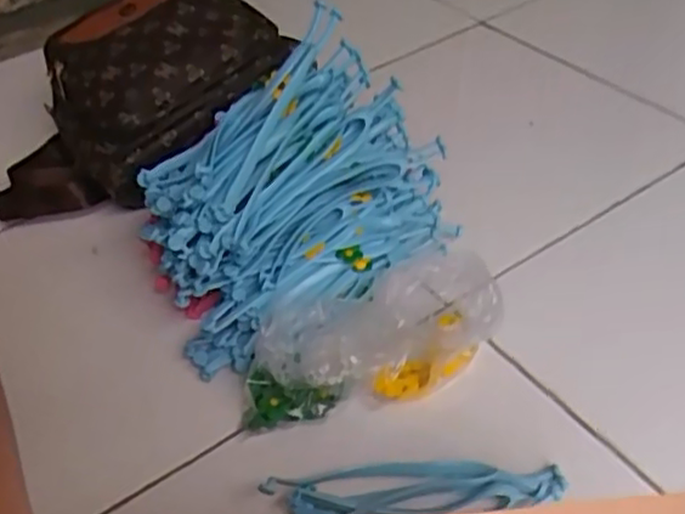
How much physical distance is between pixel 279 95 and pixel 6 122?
1.839 ft

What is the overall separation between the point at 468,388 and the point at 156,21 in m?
0.487

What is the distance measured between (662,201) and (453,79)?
39.7cm

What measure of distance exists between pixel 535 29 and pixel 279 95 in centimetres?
60.4

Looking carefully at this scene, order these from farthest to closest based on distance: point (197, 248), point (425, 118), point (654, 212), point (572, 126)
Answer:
1. point (425, 118)
2. point (572, 126)
3. point (654, 212)
4. point (197, 248)

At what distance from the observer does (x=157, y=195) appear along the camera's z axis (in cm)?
61.1

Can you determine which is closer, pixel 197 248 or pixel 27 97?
pixel 197 248

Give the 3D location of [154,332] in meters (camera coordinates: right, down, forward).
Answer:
(-0.176, 0.072, 0.694)

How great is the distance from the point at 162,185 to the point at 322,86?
6.08 inches

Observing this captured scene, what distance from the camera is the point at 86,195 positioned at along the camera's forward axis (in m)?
0.767

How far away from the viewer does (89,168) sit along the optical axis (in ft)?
2.647

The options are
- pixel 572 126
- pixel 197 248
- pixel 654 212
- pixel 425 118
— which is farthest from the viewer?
pixel 425 118

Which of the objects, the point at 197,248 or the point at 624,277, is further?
the point at 624,277

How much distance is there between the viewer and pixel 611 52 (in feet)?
3.715

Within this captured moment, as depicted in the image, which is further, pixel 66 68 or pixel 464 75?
pixel 464 75

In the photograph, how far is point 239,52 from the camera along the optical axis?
74.8 cm

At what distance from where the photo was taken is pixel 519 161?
1133 millimetres

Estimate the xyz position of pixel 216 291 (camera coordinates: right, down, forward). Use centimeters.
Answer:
(-10.5, 3.0, 62.0)

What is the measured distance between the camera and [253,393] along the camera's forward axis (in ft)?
1.912

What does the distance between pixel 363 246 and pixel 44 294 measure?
1.184 ft

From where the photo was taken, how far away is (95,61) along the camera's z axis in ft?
2.527

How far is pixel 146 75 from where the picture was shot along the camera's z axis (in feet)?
2.441

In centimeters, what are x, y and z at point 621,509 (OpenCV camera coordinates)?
(9.9, 9.0, 25.5)
